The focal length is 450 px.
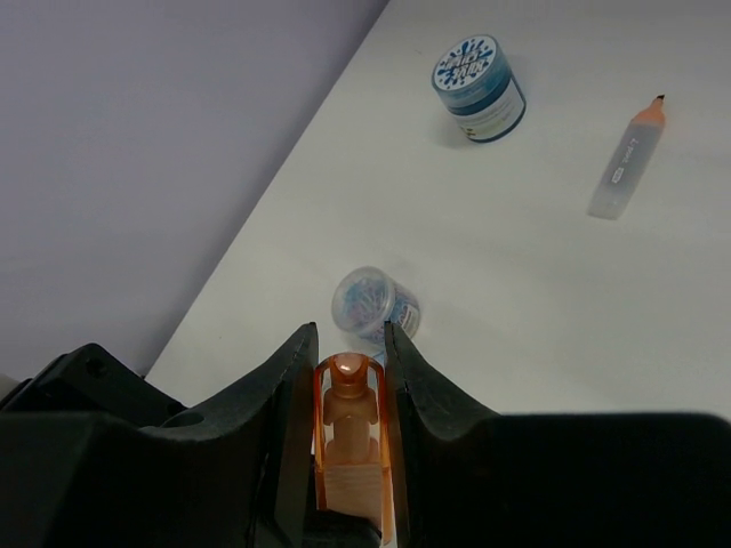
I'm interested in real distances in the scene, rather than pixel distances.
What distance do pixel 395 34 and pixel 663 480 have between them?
660 millimetres

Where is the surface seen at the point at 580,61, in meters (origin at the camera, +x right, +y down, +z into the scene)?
(0.190, -0.194, 0.399)

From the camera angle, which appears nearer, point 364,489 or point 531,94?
point 364,489

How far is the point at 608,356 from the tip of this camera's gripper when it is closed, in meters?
0.216

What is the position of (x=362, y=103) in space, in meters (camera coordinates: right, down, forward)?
(-0.007, -0.222, 0.575)

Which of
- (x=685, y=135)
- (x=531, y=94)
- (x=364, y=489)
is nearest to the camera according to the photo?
(x=364, y=489)

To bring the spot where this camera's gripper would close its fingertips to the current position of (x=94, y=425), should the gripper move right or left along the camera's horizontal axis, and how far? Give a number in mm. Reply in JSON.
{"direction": "left", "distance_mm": 16}

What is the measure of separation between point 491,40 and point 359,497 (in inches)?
14.50

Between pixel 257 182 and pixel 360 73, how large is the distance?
206 millimetres

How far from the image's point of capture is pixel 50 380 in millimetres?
147

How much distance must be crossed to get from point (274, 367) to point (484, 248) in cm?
30.1

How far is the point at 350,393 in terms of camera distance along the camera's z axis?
135 mm

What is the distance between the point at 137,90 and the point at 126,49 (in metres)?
0.043

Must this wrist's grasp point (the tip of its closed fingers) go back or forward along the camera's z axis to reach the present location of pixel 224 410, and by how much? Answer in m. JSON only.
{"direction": "back", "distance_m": 0.068}

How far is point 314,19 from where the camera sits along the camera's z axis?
0.613m

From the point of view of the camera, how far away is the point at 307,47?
0.621 m

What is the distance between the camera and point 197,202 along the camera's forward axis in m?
0.602

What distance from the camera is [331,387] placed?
0.447 ft

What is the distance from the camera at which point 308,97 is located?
2.124 ft

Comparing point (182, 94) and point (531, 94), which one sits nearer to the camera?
point (531, 94)

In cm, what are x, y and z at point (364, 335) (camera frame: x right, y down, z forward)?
(-0.2, 4.6, 36.4)

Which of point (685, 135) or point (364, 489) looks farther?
point (685, 135)

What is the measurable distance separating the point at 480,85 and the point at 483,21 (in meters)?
0.189

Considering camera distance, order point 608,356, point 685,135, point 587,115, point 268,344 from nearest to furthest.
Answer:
point 608,356
point 685,135
point 587,115
point 268,344

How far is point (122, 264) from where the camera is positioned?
0.571 meters

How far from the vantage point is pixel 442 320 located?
375mm

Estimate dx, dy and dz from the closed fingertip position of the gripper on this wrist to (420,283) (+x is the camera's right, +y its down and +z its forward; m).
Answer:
(0.053, -0.014, 0.256)
